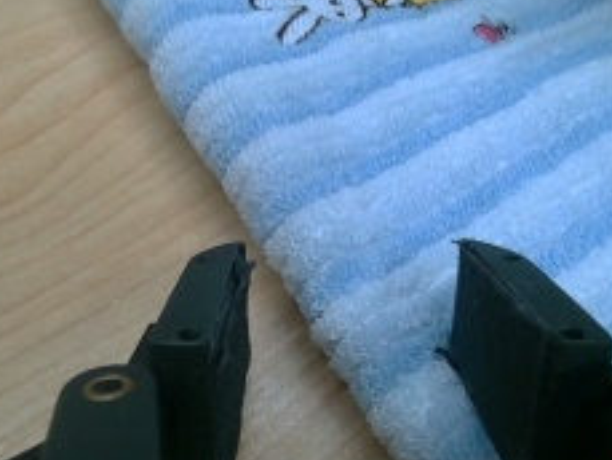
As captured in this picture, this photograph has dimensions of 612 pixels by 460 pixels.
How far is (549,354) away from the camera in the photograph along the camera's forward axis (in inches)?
2.68

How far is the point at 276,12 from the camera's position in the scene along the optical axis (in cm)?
14.2

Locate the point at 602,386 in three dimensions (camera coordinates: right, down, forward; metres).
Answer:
(0.035, 0.019, 0.069)

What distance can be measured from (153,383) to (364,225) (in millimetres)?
60

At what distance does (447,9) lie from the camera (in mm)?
152

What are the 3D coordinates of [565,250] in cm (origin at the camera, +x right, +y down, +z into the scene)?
(5.3, 0.4, 12.0)

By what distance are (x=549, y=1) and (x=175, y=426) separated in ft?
0.478

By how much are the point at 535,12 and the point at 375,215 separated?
0.262ft

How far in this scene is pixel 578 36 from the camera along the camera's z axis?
0.492 feet

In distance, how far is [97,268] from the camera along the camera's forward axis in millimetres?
121

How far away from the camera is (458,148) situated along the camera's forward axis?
128mm

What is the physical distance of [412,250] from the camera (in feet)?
0.376

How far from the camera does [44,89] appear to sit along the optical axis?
14.5 cm

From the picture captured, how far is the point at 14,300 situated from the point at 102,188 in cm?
3.2

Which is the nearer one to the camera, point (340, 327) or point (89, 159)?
point (340, 327)

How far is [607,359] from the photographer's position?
2.67 inches

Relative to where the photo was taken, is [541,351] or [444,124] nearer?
[541,351]

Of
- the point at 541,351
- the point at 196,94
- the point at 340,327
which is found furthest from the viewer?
the point at 196,94

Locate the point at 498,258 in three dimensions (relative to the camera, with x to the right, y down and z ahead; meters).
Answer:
(0.028, 0.004, 0.086)

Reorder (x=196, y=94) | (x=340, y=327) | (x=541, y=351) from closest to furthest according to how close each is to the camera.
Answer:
1. (x=541, y=351)
2. (x=340, y=327)
3. (x=196, y=94)

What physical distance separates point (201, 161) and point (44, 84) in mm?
47

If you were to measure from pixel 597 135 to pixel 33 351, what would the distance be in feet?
0.425
